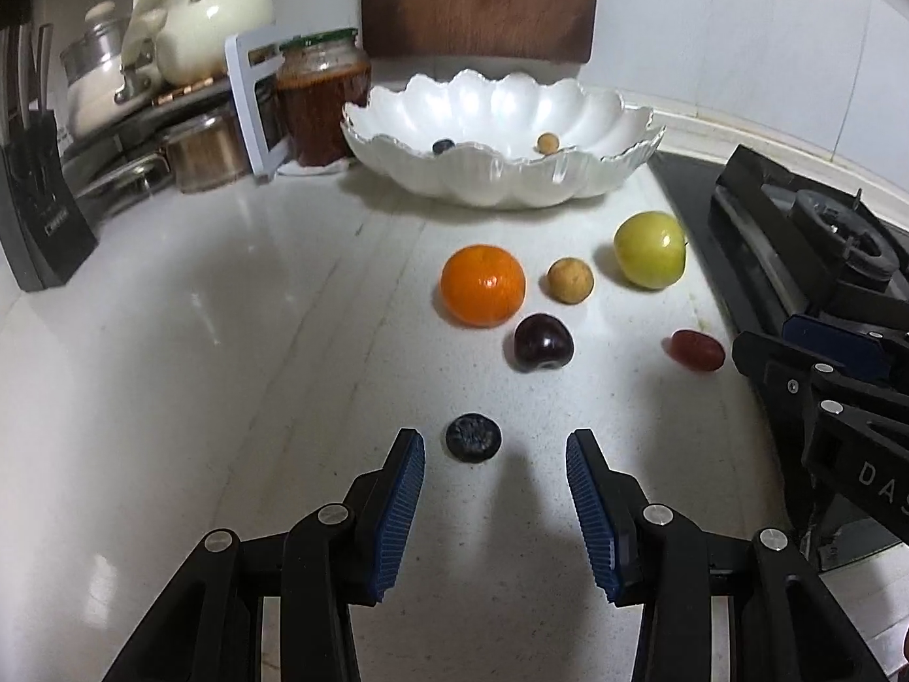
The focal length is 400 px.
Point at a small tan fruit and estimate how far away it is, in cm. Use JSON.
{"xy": [570, 280], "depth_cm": 22.0}
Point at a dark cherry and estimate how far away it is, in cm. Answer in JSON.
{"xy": [544, 342], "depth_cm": 18.7}
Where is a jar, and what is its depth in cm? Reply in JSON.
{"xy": [321, 95], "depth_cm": 31.1}
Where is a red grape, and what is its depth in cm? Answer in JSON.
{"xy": [697, 348], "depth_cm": 19.6}
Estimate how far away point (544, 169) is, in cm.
23.5
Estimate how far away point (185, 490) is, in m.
0.14
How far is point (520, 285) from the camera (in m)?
0.21
